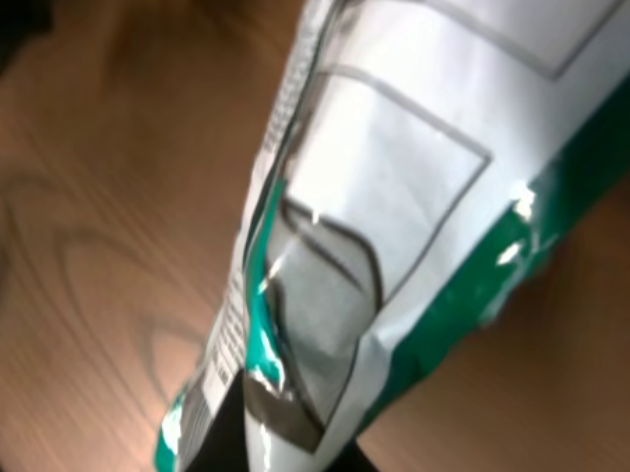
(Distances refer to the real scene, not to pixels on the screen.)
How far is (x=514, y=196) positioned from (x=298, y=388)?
0.042 m

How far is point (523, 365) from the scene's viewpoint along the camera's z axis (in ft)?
0.929

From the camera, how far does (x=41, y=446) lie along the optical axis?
1.076 ft

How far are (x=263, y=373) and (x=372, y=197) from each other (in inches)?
1.25

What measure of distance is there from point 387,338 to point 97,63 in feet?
1.366

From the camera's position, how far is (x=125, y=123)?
371 millimetres

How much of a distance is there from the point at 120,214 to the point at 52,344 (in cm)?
11.8

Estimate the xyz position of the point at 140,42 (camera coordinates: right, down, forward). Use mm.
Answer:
(-154, -171, 385)

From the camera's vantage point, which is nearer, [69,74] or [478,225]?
[478,225]

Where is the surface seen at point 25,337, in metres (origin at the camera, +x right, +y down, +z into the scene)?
(-0.238, 0.084, 0.349)

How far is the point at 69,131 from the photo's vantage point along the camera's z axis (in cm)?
38.1

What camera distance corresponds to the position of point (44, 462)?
1.066 ft

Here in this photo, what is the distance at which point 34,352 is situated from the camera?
1.132 ft

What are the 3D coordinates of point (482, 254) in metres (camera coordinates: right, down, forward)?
(0.025, 0.003, 0.070)

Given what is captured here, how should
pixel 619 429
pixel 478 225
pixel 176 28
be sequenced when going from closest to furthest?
pixel 478 225
pixel 619 429
pixel 176 28

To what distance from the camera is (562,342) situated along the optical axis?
282 millimetres

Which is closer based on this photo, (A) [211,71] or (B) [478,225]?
(B) [478,225]

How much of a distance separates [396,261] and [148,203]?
31.7 cm

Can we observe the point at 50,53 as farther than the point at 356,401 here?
Yes

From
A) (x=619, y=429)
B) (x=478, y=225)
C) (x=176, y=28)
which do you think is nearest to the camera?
(x=478, y=225)

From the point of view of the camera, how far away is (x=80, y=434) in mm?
324

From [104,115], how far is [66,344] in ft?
0.642

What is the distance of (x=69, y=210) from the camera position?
0.365 m
